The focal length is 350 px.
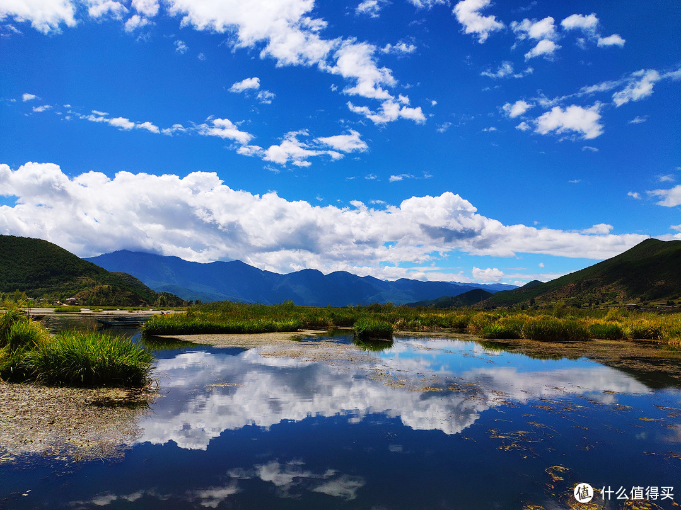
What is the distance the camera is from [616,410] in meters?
10.8

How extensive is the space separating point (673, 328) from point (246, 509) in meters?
38.4

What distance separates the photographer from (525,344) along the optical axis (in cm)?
2836

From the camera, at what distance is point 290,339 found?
27.7 metres

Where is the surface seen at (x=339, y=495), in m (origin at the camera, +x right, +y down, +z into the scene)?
(-0.02, 4.01, 5.83)

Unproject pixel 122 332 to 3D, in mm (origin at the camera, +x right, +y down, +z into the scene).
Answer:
(-19000, 6717, 30422)

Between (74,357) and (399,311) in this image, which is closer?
(74,357)

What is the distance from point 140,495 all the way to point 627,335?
128 ft

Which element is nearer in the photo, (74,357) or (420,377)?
(74,357)

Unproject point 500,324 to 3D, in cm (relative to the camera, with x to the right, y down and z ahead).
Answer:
(1540, 668, 3356)

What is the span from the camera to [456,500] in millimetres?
5734

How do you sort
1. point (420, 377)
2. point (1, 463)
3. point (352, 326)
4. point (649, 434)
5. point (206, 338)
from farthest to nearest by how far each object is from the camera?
point (352, 326)
point (206, 338)
point (420, 377)
point (649, 434)
point (1, 463)

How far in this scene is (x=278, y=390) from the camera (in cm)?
1220

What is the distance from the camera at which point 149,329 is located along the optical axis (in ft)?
96.5

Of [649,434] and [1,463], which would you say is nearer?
[1,463]

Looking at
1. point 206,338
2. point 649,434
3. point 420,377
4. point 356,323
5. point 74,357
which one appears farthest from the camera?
point 356,323

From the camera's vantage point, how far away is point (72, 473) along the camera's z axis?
6047mm

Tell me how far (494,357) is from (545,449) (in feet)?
47.0

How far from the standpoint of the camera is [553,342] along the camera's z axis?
29.4m

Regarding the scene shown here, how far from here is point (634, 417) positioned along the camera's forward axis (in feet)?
33.5

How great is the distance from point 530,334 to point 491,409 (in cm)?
2450

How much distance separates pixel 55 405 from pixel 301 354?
11937 millimetres

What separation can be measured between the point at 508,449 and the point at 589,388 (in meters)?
8.51
